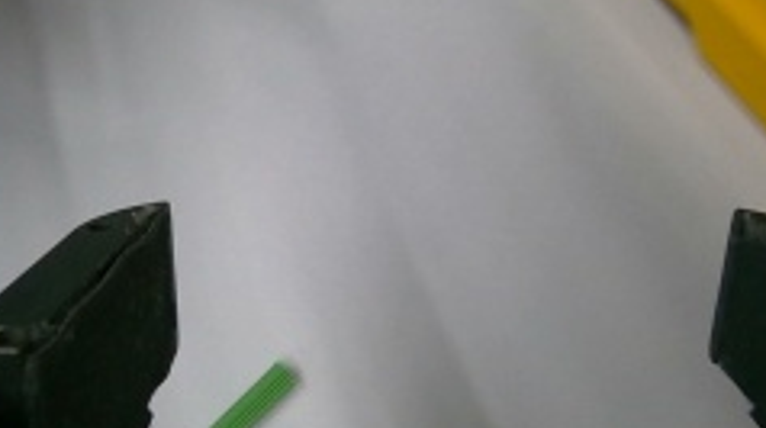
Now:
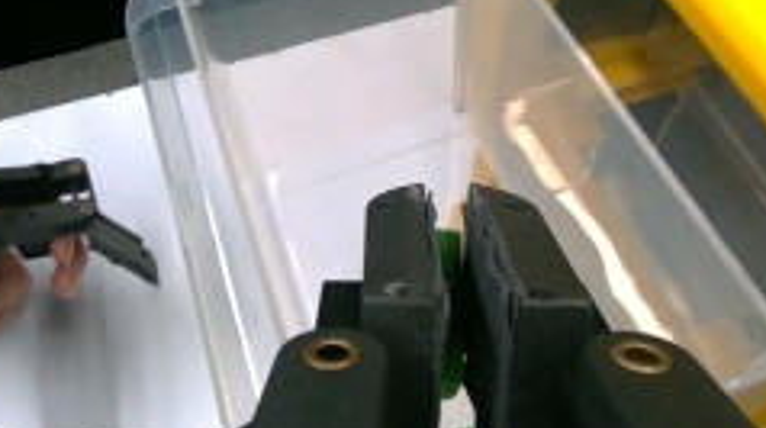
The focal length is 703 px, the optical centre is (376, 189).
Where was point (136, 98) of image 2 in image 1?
out of view
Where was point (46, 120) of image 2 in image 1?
out of view
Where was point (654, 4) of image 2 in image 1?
out of view
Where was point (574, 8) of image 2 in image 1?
out of view
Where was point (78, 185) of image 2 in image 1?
out of view
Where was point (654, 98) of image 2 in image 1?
out of view
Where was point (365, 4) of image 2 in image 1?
out of view
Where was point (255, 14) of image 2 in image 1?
out of view
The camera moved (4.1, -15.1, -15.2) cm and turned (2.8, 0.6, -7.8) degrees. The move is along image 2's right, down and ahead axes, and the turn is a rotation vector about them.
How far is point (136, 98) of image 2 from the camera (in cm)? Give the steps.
Same point in image 1: out of view, so can't triangulate
Estimated depth ≈ 49.5 cm
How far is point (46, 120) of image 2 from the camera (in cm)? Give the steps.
Same point in image 1: out of view, so can't triangulate
Estimated depth ≈ 48.7 cm
